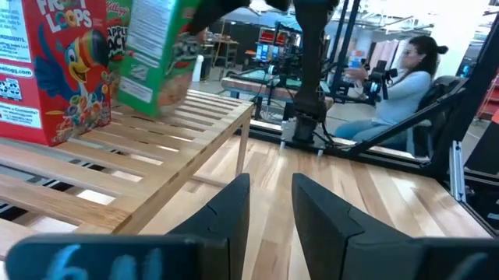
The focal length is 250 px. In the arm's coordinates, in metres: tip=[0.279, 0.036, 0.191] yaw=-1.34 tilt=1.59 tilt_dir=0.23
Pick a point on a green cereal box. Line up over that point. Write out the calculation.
Green cereal box: pixel (161, 43)
Going straight down, the gripper lands at: (262, 249)
Offset right in the image ~ -0.107 m
Offset up in the image ~ 0.168 m
Image right, in the arm's axes = (cos(yaw), sin(yaw)) = (cos(-1.34), sin(-1.34)) = (0.229, -0.973)
Image up, in the arm's axes = (-sin(yaw), cos(yaw)) = (0.973, 0.229)
Move = offset right * image right + offset up * image up = -0.107 * (0.229, -0.973) + 0.168 * (0.973, 0.229) = (0.139, 0.143) m
Goal = tip + move = (0.279, 0.036) + (0.139, 0.143) = (0.418, 0.179) m
Length of the move = sqrt(0.139**2 + 0.143**2) = 0.199 m
Already lined up (within 0.02 m)? 0.199 >= 0.02, so no
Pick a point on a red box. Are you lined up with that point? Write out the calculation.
Red box: pixel (54, 96)
Going straight down, the gripper lands at: (262, 249)
Offset right in the image ~ -0.152 m
Offset up in the image ~ 0.079 m
Image right, in the arm's axes = (cos(yaw), sin(yaw)) = (cos(-1.34), sin(-1.34)) = (0.229, -0.973)
Image up, in the arm's axes = (-sin(yaw), cos(yaw)) = (0.973, 0.229)
Move = offset right * image right + offset up * image up = -0.152 * (0.229, -0.973) + 0.079 * (0.973, 0.229) = (0.042, 0.166) m
Goal = tip + move = (0.279, 0.036) + (0.042, 0.166) = (0.321, 0.202) m
Length of the move = sqrt(0.042**2 + 0.166**2) = 0.171 m
Lined up (within 0.02 m)? 0.171 >= 0.02, so no
